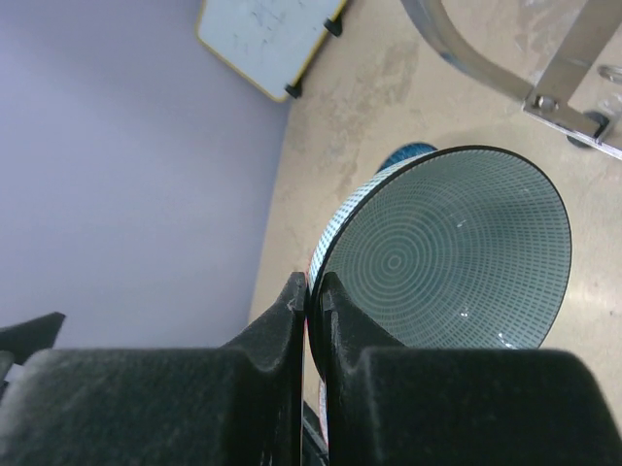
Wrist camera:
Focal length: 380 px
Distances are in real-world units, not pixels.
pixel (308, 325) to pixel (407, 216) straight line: 8 centimetres.
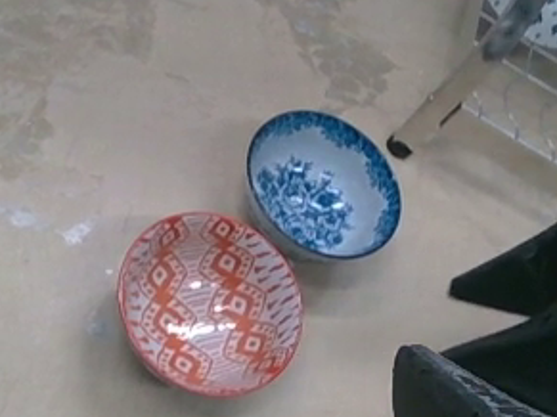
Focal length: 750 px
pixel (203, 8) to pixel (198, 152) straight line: 15 centimetres.
